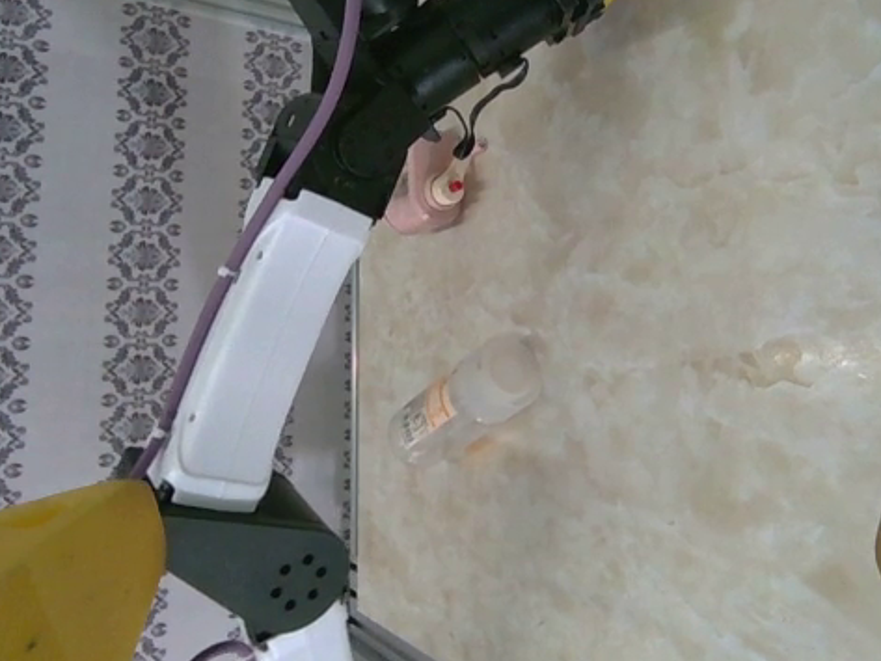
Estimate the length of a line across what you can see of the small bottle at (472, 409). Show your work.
Actual size ≈ 5.2 cm
Opposite edges: (448, 375), (487, 430)
Apparent size = sqrt((487 - 448)^2 + (430 - 375)^2) = 67 px
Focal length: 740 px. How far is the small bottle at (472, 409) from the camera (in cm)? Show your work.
Depth = focal length * actual size / apparent size = 740 * 5.2 / 67 = 57.4 cm
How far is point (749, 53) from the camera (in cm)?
43.6
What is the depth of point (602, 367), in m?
0.517
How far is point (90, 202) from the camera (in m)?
0.750
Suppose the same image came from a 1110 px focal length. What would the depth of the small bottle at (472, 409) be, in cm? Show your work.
Depth = focal length * actual size / apparent size = 1110 * 5.2 / 67 = 86.1 cm
